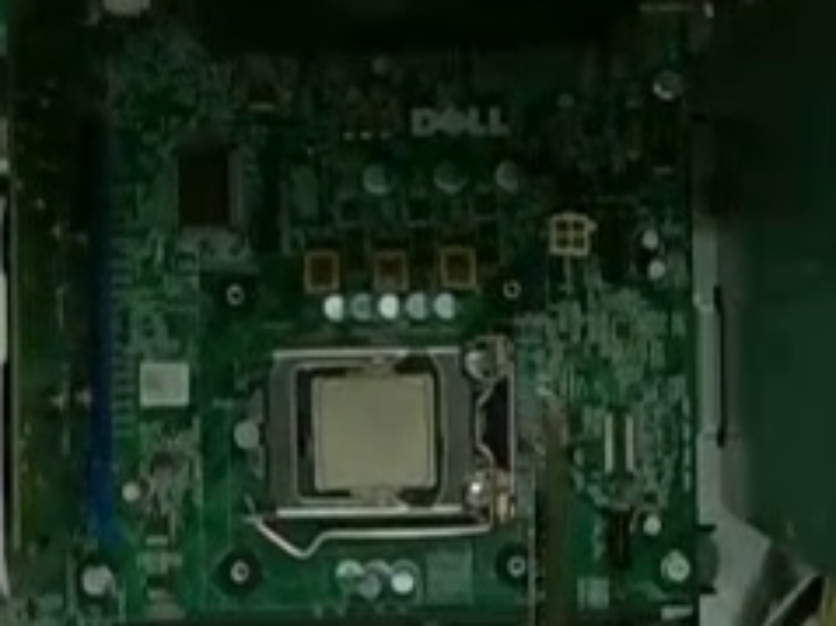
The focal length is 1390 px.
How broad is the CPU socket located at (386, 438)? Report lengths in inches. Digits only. 2.6
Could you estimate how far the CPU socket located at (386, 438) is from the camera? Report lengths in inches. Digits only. 14.6
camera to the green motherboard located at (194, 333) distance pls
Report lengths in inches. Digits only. 14.8
